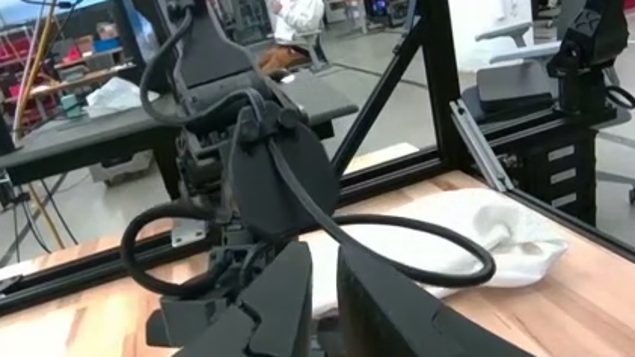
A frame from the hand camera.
| point (21, 157) depth from viewpoint (cm) | 90 |
| point (527, 44) depth from viewpoint (cm) | 283 |
| point (258, 228) depth (from camera) (cm) | 27 |
| depth of point (153, 142) (cm) | 94 |
